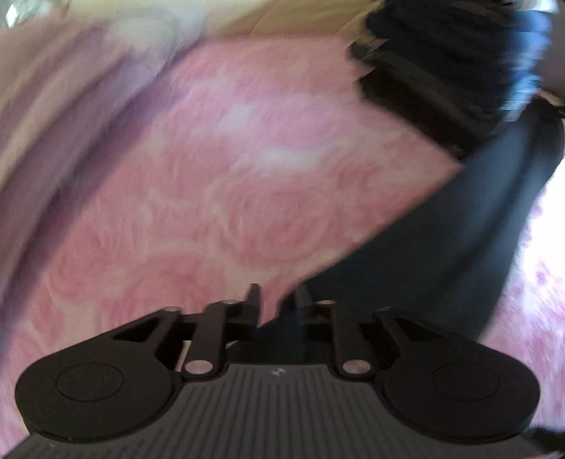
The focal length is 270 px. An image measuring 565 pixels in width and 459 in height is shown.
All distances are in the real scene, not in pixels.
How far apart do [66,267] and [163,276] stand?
14.0 cm

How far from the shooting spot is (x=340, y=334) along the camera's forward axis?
0.252 ft

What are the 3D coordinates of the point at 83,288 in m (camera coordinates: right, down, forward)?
(-0.201, 0.059, 0.212)

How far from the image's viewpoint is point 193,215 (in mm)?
244

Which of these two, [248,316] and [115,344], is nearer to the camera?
[115,344]

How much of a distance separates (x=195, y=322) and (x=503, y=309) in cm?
23.2

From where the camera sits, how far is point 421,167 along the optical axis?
254mm

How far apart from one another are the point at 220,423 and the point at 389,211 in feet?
0.726

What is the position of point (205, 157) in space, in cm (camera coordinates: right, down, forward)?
(-8.6, -8.2, 28.9)

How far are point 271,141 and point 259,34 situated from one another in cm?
46.2

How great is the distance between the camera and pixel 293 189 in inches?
9.87

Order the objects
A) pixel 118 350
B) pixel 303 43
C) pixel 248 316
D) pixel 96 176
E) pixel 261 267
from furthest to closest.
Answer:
pixel 303 43 > pixel 96 176 > pixel 261 267 > pixel 248 316 > pixel 118 350

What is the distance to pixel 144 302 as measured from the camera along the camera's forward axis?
0.660 ft

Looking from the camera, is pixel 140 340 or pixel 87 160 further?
pixel 87 160

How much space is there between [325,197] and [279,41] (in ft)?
1.562

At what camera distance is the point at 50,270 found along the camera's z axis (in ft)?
0.742

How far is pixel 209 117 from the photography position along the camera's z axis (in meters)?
0.334

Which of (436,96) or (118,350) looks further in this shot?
(436,96)

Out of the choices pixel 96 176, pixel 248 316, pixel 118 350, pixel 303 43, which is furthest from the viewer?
pixel 303 43

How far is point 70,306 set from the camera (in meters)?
0.202

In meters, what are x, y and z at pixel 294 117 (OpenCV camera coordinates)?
(0.015, -0.138, 0.313)

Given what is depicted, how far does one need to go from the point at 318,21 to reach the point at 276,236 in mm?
567

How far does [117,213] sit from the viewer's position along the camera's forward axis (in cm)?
25.7
